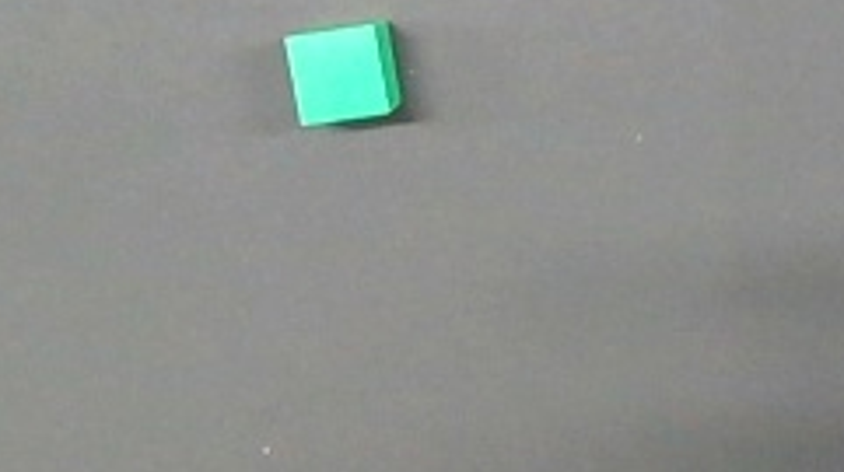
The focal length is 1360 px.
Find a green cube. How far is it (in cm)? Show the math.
Location: (344, 68)
Edge pixels: (291, 83), (398, 65)
Apparent size = √((398 - 291)² + (83 - 65)²) = 109 px
Physical size ≈ 4.4 cm
Distance from the camera = focal length · physical size / apparent size = 1360 · 4.4 / 109 = 54.9 cm
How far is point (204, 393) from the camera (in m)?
0.589
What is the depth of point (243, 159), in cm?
56.8
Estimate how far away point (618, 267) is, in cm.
57.5
